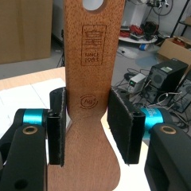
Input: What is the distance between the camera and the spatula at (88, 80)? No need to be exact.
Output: 0.09 metres
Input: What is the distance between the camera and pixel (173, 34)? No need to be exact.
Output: 3.01 metres
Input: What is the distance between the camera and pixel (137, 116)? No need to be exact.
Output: 0.07 metres
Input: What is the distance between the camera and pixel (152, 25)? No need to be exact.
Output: 3.09 metres
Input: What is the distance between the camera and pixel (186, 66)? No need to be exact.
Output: 1.78 metres
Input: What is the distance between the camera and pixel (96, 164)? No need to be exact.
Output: 0.11 metres
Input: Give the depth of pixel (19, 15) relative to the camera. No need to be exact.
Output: 1.67 metres
